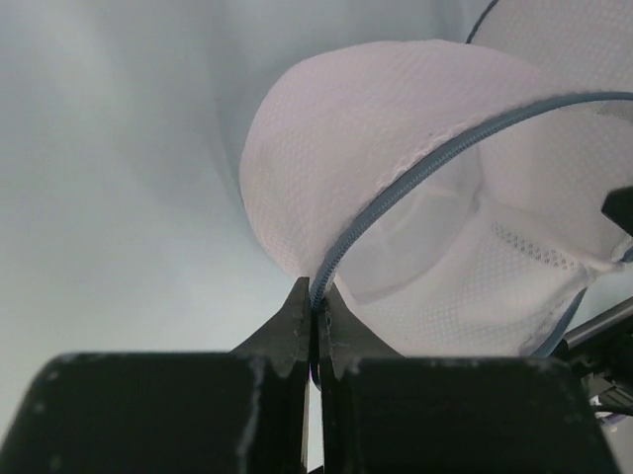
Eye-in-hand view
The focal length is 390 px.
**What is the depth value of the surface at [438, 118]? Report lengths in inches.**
about 4.4 in

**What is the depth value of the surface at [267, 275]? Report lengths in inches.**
about 10.2 in

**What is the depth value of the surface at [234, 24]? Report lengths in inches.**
about 8.3 in

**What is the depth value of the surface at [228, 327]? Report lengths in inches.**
about 10.3 in

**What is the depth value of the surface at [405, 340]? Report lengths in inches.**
about 8.3 in

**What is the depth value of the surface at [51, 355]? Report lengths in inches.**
about 9.2 in

